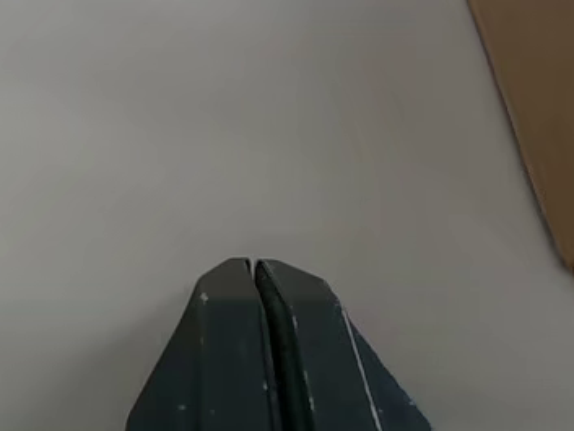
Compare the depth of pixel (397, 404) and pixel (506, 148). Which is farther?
pixel (506, 148)
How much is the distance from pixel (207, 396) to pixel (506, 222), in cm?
8.3
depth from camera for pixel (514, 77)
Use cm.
14.3
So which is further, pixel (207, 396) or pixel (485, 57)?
pixel (485, 57)
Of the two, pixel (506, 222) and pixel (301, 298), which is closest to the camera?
pixel (301, 298)
